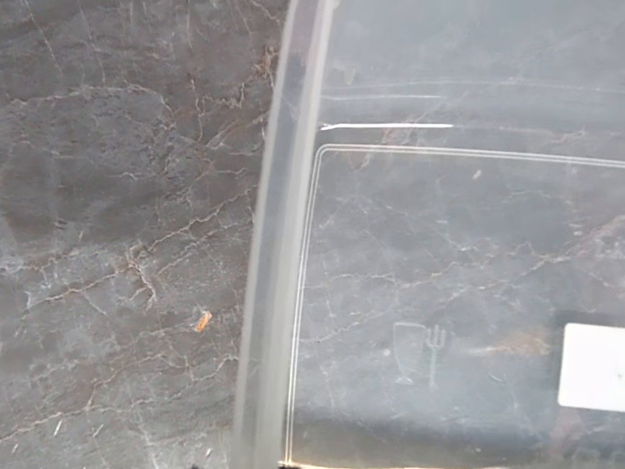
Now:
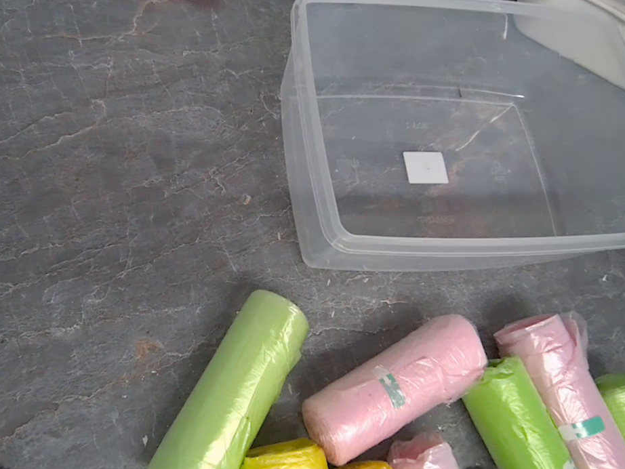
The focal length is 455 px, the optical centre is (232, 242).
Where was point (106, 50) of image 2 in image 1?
out of view
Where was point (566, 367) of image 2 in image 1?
out of view
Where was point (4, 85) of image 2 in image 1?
out of view
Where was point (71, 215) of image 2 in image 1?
out of view
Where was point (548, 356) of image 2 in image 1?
out of view
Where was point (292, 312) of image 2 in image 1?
out of view
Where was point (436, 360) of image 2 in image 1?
out of view
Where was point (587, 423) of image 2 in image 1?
out of view
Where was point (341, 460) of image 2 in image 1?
out of view
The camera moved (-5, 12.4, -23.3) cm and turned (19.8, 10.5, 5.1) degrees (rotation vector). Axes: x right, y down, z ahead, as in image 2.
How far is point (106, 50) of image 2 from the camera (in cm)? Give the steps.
Match in image 1: out of view, so can't triangulate
Depth: about 40.8 cm
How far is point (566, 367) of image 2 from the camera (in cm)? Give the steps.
Match in image 1: out of view, so can't triangulate
Depth: about 33.8 cm
